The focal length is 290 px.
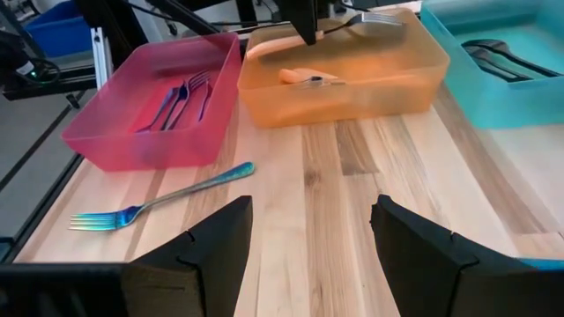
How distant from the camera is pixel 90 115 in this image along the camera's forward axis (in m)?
0.382

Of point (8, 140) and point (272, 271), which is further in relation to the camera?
point (8, 140)

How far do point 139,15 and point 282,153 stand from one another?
15.77 inches

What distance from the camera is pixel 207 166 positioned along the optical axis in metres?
0.361

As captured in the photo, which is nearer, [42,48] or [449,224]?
[449,224]

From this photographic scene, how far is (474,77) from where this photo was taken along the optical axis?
315 millimetres

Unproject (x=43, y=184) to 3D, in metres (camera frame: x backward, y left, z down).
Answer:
(-1.632, 1.399, 0.139)

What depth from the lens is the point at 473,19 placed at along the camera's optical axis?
0.470 metres

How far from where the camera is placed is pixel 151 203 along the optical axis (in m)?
0.327

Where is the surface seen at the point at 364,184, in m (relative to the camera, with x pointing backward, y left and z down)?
(-0.305, -0.084, 0.026)

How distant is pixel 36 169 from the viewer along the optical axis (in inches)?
68.81

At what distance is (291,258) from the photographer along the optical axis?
0.261 meters

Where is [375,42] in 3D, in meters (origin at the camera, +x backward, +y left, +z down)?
(-0.477, -0.151, -0.198)

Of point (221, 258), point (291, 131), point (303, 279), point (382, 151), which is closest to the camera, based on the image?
point (221, 258)

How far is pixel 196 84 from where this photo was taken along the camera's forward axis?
0.487 meters

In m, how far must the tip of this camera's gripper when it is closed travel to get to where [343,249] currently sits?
0.168

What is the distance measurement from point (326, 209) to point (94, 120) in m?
0.335

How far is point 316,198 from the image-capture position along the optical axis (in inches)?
11.89

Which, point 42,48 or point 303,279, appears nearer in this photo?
point 303,279

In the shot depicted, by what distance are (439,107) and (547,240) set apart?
0.192 m

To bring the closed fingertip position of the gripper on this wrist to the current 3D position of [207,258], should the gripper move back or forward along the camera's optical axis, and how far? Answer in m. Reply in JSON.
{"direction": "back", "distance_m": 0.046}

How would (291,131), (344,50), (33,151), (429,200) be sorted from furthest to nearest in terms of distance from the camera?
(33,151) → (344,50) → (291,131) → (429,200)

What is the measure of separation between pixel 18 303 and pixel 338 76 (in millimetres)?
465

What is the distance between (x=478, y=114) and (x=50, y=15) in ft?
8.293

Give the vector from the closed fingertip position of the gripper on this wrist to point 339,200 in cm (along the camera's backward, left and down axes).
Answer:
(-18.6, -4.5, 2.3)

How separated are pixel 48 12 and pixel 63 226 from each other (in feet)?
7.473

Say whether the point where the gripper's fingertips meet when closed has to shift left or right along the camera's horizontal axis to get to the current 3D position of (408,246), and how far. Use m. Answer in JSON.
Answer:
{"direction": "right", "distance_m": 0.023}
